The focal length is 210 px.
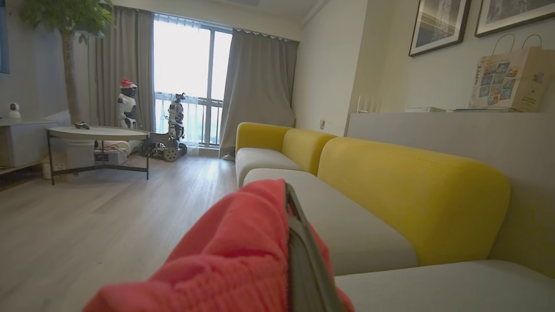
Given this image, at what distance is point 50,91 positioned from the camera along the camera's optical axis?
209.5cm

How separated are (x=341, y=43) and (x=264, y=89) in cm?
142.3

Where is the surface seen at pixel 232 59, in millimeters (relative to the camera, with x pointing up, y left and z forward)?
(1452, 679, 3266)

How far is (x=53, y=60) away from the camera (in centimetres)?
210.1

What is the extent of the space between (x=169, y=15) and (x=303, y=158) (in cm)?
298.2

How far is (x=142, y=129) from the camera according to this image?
3.105 metres

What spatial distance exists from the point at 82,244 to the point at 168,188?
2.843 ft

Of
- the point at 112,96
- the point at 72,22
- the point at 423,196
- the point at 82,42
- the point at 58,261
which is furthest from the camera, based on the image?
the point at 112,96

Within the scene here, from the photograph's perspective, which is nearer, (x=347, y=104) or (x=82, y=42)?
(x=347, y=104)

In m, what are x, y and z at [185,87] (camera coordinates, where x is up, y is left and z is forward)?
(1.055, 1.420, 3.346)

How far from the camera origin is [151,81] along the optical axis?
120.95 inches

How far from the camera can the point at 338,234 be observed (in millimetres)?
757

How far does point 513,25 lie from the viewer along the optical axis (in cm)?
98.9

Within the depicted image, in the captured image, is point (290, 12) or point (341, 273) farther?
point (290, 12)

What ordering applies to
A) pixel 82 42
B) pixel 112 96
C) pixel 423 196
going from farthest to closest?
pixel 112 96 > pixel 82 42 > pixel 423 196

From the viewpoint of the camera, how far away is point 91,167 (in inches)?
75.14

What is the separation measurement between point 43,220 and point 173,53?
280.4 cm

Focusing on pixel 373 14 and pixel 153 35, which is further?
pixel 153 35

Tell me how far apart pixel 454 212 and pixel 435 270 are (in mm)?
207

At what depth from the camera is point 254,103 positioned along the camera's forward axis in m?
3.245

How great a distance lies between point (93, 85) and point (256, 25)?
236.9cm

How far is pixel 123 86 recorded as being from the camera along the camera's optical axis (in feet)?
9.003

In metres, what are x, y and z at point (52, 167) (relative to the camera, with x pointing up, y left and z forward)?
(-0.101, 1.785, 1.653)
